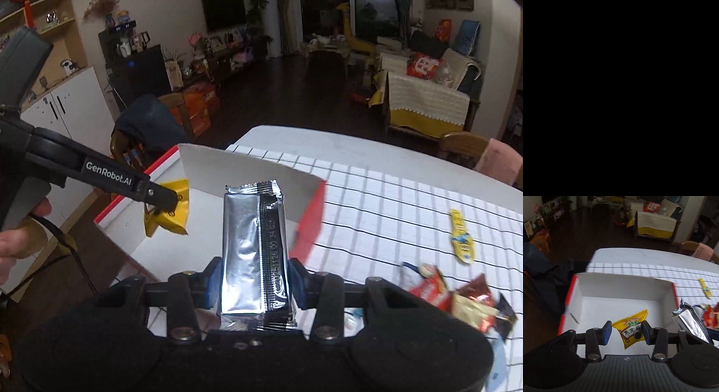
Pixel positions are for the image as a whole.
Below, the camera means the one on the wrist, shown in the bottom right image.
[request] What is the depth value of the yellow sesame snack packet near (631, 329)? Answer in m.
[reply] 0.143 m
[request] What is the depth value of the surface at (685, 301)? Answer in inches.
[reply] 15.1 in
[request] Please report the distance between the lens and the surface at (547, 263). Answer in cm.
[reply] 60.3 cm
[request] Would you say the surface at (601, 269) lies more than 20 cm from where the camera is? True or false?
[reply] true
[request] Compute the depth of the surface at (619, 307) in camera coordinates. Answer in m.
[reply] 0.350 m
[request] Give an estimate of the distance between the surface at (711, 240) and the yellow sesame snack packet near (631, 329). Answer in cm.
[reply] 324.2 cm
